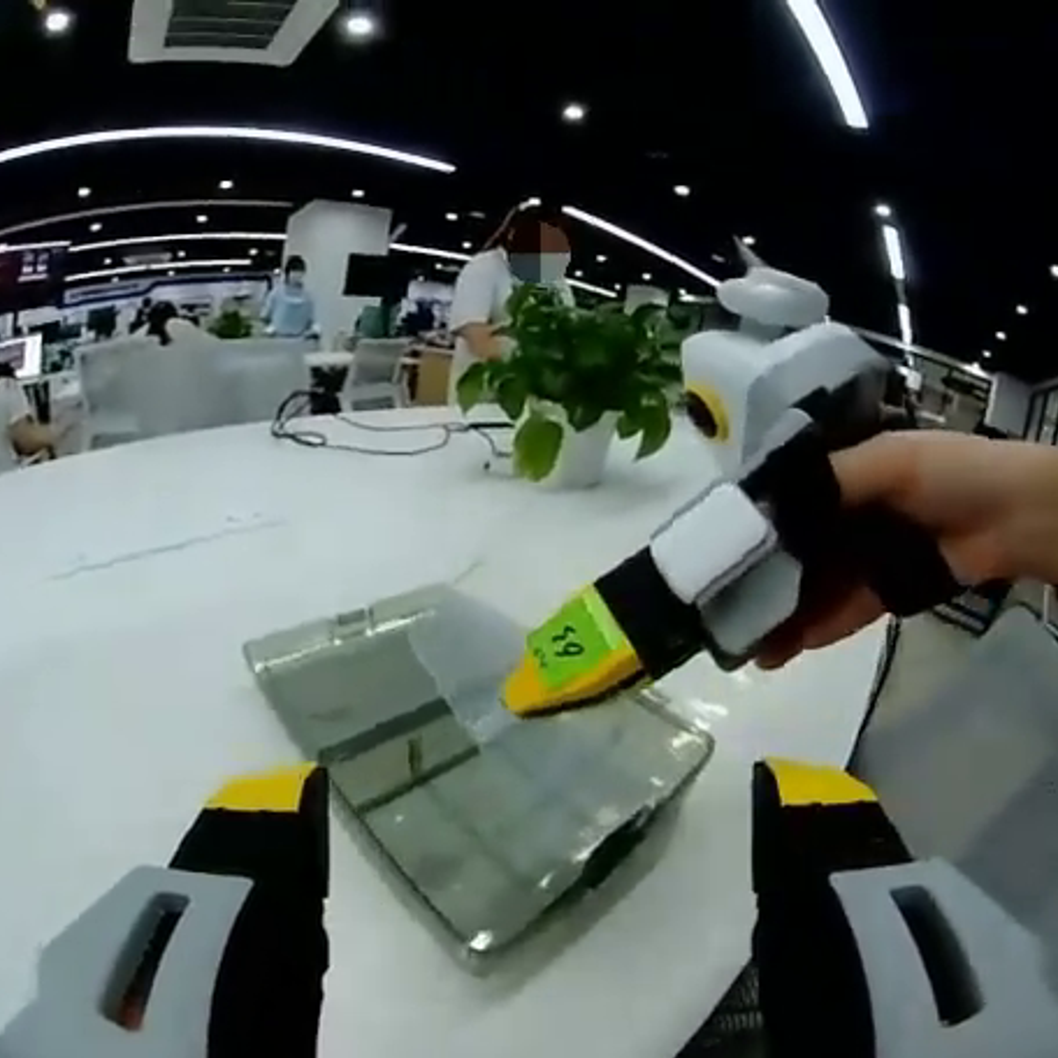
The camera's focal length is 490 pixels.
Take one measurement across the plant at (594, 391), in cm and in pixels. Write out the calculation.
True size ≈ 29.7 cm
Edge pixels: (469, 370), (671, 405)
Size in pixels = sqrt((671 - 469)^2 + (405 - 370)^2) = 205 px
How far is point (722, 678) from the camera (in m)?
0.355
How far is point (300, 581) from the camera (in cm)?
40.1
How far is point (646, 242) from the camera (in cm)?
467.3
